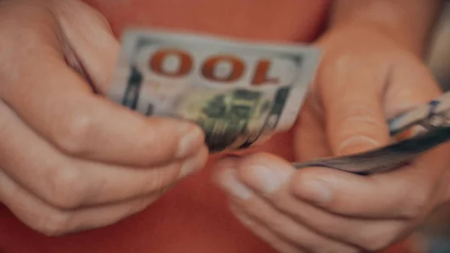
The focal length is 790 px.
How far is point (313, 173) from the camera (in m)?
0.28
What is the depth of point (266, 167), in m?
0.28
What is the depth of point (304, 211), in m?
0.29
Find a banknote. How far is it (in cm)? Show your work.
Pixel: (214, 83)
Opposite edges: (115, 71), (304, 94)
Size in pixels = sqrt((304 - 115)^2 + (94 - 71)^2) = 190 px
Real size: about 6.5 cm
Depth = focal length * real size / size in pixels = 790 * 6.5 / 190 = 27.0 cm
